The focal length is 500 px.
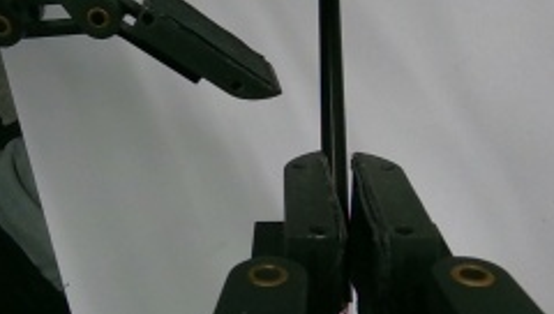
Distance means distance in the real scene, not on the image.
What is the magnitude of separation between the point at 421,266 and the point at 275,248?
2.4 cm

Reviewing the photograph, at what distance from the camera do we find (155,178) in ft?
0.77

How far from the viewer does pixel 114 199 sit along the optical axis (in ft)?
0.77

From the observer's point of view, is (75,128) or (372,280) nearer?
(372,280)

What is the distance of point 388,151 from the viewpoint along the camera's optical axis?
220 mm

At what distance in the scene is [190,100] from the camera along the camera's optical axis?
0.808ft

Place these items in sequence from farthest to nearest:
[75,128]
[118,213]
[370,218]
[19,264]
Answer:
[19,264]
[75,128]
[118,213]
[370,218]

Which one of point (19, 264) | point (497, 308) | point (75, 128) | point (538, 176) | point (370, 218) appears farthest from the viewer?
point (19, 264)

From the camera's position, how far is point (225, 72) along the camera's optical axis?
0.415 feet

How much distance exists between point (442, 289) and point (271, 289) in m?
0.02

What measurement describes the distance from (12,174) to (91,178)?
17.4 cm

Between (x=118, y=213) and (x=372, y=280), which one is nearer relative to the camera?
(x=372, y=280)

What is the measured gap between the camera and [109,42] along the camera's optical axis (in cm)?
26.7

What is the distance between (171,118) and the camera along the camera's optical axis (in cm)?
24.5

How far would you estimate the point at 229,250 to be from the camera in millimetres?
217

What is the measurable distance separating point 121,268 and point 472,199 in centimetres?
15.4

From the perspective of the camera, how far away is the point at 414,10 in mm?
242

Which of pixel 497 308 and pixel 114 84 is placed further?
pixel 114 84

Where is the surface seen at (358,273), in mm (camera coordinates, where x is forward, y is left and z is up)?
(88, -15, -21)

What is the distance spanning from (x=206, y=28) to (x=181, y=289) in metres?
0.13

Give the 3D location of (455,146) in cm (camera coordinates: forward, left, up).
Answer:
(21.5, -7.8, 0.4)

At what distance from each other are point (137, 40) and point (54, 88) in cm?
16.5

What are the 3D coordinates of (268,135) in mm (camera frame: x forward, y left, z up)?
(233, 4, 10)
